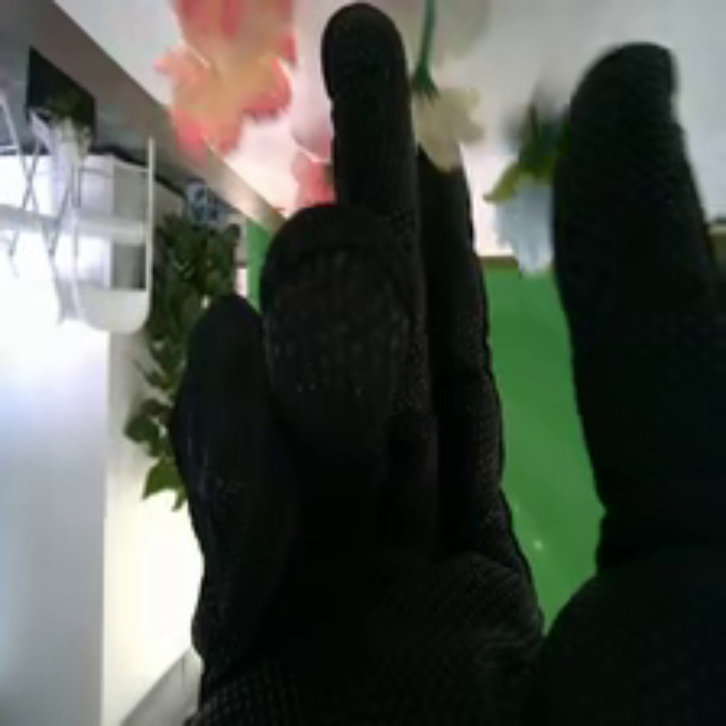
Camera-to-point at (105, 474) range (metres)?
2.41
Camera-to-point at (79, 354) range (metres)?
2.42
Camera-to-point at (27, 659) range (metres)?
2.41
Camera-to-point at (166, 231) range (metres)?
2.77
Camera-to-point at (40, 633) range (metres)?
2.41
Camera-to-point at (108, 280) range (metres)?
2.47
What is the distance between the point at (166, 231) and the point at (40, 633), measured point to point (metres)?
1.74
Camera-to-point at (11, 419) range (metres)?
2.44
